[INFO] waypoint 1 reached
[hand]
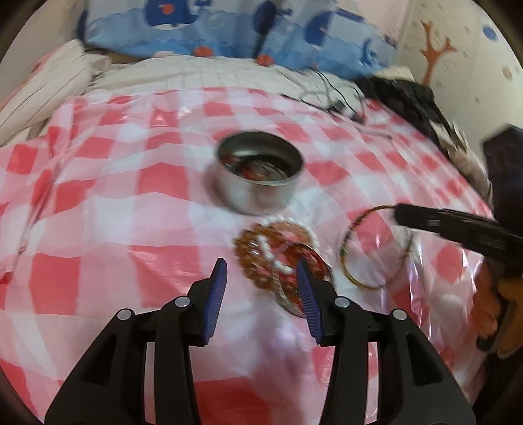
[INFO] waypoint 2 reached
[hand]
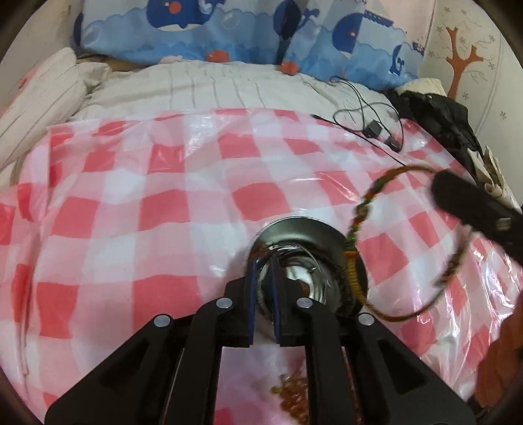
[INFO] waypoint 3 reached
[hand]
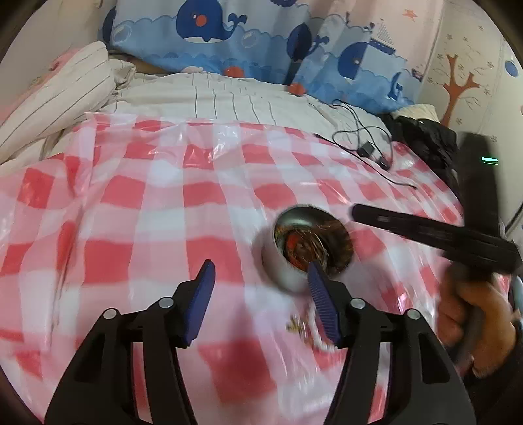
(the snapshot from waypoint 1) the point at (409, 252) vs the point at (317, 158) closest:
the point at (409, 252)
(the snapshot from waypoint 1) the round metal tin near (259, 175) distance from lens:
23.4 cm
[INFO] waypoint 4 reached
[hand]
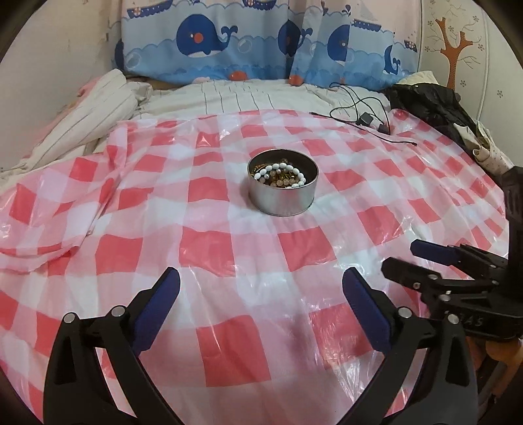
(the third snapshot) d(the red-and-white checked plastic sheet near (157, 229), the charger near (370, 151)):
67.5 cm
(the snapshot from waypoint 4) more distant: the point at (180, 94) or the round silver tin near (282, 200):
the point at (180, 94)
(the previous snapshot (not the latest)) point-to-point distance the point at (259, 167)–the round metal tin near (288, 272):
21.3 cm
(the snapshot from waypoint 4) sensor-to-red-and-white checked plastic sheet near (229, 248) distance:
20.9 cm
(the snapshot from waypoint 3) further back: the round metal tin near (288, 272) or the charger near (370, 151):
the charger
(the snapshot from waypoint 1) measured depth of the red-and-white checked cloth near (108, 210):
14.0 cm
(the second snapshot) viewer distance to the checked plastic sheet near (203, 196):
22.3 cm
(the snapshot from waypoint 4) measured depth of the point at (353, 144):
41.7 cm
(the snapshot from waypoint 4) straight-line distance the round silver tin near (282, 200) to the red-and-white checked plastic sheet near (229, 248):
9.3 cm
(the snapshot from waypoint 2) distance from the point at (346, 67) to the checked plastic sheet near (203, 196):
81.9 cm
